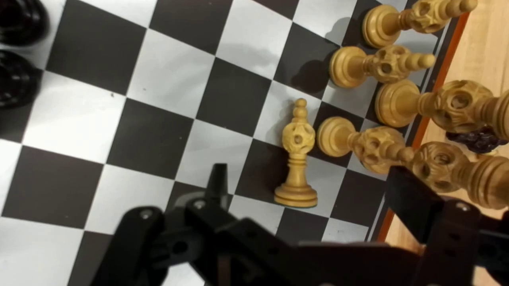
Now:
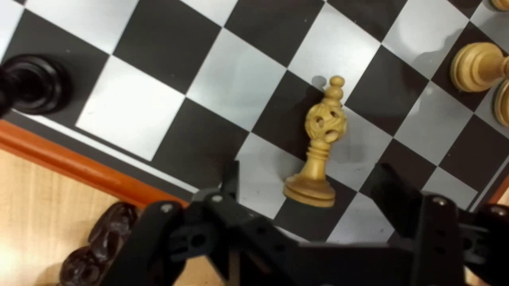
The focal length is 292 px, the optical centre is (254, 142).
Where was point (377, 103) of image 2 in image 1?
[263, 184]
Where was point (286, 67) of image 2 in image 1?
[174, 179]
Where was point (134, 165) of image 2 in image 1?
out of view
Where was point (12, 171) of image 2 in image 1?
out of view
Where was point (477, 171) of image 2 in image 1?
[363, 211]
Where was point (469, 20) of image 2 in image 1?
[321, 100]
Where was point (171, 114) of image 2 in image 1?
[75, 249]
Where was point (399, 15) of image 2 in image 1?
[262, 112]
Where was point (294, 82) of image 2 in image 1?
[185, 189]
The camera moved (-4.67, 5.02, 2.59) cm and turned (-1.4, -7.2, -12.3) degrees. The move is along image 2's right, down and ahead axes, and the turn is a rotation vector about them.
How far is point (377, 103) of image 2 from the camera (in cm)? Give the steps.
Match in image 1: (263, 184)
Lens distortion: small
Corrected for the turn = (263, 184) rotated by (1.4, 7.2, 12.3) degrees = (291, 182)
Shift in x = 291 - 377 = -86 px
Pixels from centre = 291 - 254 = 37 px
Depth = (focal length * move right - pixels from centre * move ahead) / shift = (292 * (-4.67) - 37 * 2.59) / (-86) = (-1363.64 - 95.83) / (-86) = -1459.47 / (-86) = 17.0 cm
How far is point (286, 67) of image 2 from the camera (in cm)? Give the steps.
Match in image 1: (174, 179)
Lens distortion: small
Corrected for the turn = (174, 179) rotated by (1.4, 7.2, 12.3) degrees = (207, 157)
Shift in y = 157 - 67 = 90 px
Pixels from centre = 157 - 142 = 15 px
Depth = (focal length * move down - pixels from centre * move ahead) / shift = (292 * 5.02 - 15 * 2.59) / 90 = (1465.84 - 38.85) / 90 = 1426.99 / 90 = 15.9 cm
